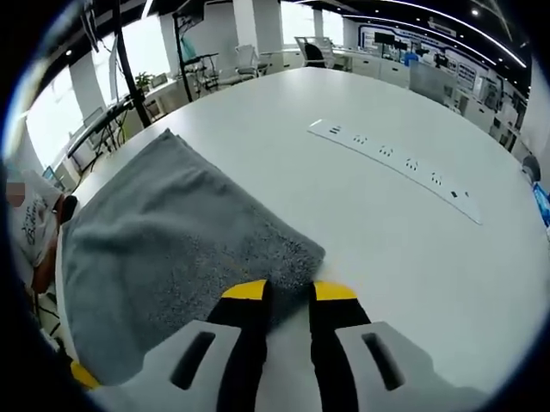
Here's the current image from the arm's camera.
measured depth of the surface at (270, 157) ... 222 millimeters
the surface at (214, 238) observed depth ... 150 millimeters
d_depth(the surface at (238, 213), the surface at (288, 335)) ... 66 millimeters
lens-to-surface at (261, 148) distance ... 238 millimeters
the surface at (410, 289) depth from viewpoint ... 104 millimeters
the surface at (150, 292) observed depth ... 118 millimeters
